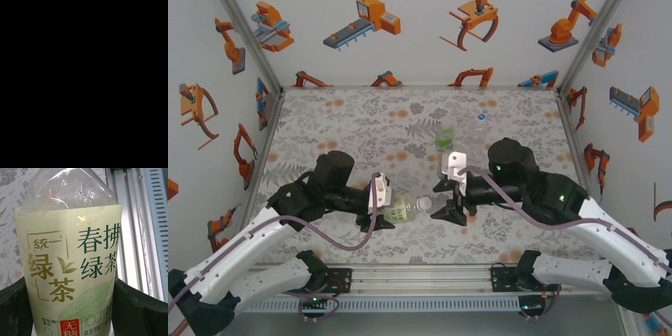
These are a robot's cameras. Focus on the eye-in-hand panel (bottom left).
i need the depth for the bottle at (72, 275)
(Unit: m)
That's 0.089 meters.
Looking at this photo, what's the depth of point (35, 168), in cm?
Its depth is about 42.1 centimeters.
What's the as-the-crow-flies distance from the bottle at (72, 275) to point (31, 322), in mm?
Looks like 61 millimeters.
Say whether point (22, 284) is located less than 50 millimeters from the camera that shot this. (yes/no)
no
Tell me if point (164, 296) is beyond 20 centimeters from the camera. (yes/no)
yes
